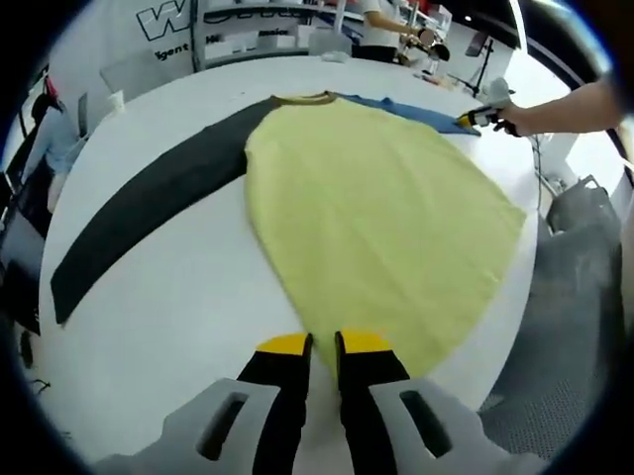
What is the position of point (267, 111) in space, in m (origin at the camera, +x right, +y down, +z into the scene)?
(-0.080, -0.190, 0.270)

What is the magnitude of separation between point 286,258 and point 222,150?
0.151 metres

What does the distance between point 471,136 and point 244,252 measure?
56.3 centimetres

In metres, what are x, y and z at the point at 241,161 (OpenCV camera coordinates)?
(-0.084, -0.079, 0.199)

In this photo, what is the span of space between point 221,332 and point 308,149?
0.649 feet

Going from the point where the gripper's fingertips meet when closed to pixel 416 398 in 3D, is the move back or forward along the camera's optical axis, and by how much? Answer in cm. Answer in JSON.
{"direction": "back", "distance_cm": 7.3}

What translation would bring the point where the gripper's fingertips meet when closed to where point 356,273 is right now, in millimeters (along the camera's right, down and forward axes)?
(27, -24, 23)

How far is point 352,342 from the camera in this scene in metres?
0.093

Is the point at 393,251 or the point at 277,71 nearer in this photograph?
the point at 393,251

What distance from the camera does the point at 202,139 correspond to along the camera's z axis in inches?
8.49

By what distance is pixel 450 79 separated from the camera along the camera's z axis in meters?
1.200

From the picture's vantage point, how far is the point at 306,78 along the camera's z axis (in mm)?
446

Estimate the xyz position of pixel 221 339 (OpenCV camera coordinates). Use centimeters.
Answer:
(-6.4, 6.6, 11.2)

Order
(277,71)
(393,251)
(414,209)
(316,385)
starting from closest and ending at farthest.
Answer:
1. (316,385)
2. (393,251)
3. (414,209)
4. (277,71)

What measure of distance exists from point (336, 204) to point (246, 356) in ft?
0.450

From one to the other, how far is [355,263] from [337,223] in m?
0.037

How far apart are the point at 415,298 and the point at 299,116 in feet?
0.909

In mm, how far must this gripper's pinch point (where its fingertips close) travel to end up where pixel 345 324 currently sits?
19

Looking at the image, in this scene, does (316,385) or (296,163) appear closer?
(316,385)

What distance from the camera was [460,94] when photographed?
0.940m

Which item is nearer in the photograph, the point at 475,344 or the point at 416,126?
the point at 475,344

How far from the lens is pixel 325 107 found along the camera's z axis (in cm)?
30.1

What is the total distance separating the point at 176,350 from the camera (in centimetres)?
10.1

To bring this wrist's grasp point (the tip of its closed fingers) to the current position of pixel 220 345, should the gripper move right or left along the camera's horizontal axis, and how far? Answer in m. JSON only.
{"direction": "left", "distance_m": 0.061}

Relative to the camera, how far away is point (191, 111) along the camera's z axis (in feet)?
0.968

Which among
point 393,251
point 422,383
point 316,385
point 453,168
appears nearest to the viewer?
point 422,383

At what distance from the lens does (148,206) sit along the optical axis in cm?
15.6
